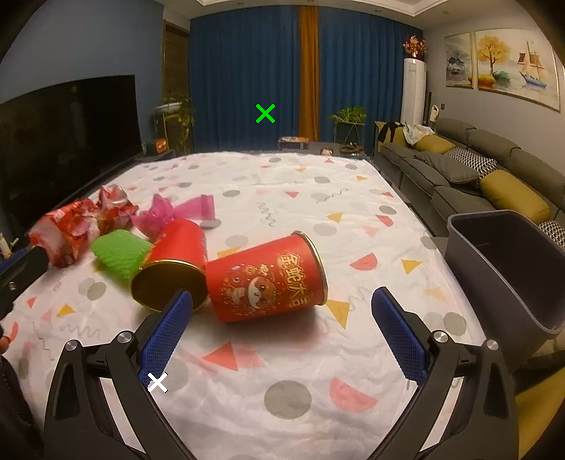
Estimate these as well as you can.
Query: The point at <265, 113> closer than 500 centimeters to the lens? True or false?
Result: True
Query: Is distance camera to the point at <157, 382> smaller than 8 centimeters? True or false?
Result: False
